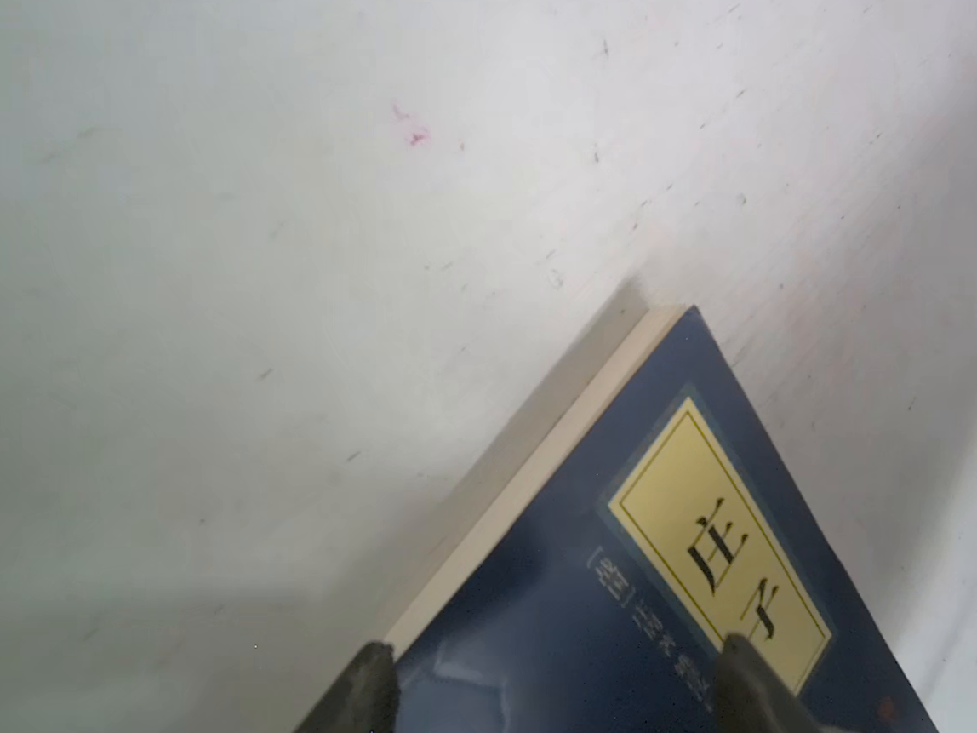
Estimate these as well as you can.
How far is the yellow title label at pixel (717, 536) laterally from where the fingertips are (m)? It comes to 0.036 metres right.
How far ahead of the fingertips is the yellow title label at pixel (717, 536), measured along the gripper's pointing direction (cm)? 3.7 centimetres more.
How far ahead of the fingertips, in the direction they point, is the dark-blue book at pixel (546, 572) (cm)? The dark-blue book at pixel (546, 572): 1.6 centimetres.
